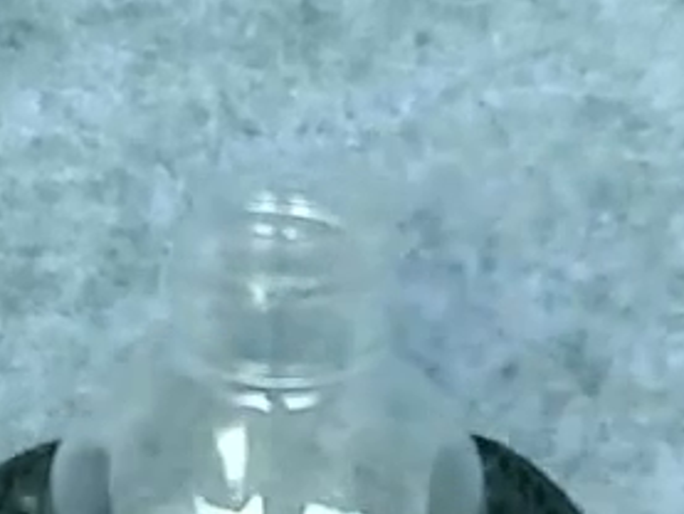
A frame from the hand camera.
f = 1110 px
- distance camera point (x=139, y=189)
- The camera is 11.3 cm from point (x=139, y=189).
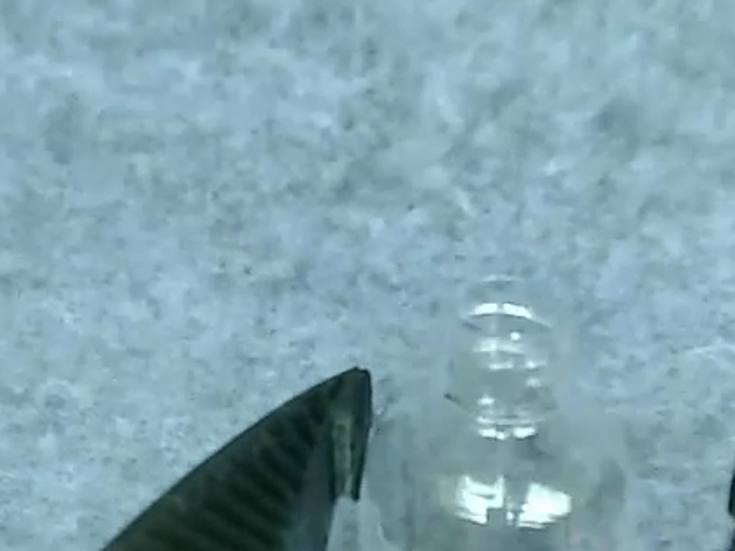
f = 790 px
- distance camera point (x=178, y=111)
- The camera is 11.8 cm from point (x=178, y=111).
